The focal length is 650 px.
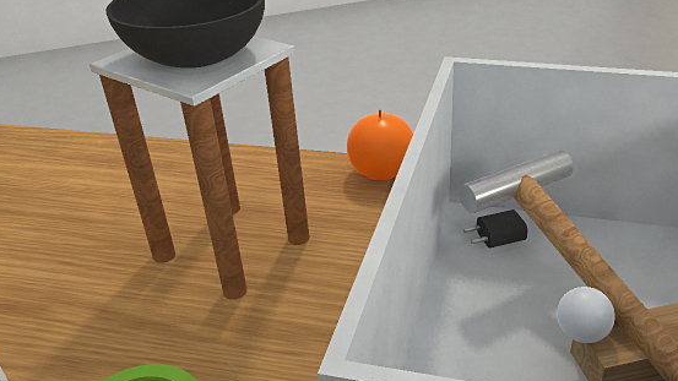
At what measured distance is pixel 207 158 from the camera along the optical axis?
1.756 ft

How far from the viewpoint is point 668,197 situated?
2.098 ft

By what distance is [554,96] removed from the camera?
2.019ft

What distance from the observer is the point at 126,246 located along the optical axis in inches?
27.55

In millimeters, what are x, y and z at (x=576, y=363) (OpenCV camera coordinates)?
(195, 141, 524)

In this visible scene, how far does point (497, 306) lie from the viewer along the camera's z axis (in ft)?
1.912

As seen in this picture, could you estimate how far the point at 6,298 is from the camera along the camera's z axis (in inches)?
25.48

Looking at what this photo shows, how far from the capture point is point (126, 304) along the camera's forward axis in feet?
2.058

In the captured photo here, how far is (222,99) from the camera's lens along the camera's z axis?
2.390 m

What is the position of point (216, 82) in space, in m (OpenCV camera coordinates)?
(-0.095, -0.084, 0.517)

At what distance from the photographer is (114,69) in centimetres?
55.1

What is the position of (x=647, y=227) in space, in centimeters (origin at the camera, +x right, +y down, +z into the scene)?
(32.1, 3.8, 65.9)
